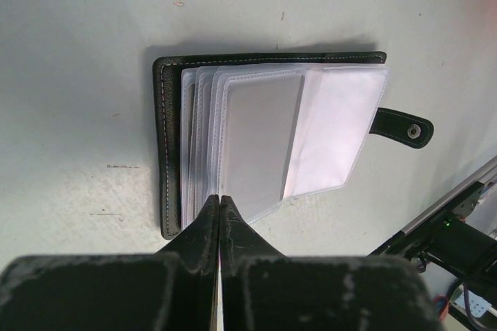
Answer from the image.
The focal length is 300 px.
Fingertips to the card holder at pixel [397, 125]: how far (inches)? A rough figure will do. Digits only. 6
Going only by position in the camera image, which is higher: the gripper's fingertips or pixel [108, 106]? pixel [108, 106]
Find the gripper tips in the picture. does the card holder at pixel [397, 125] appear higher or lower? higher
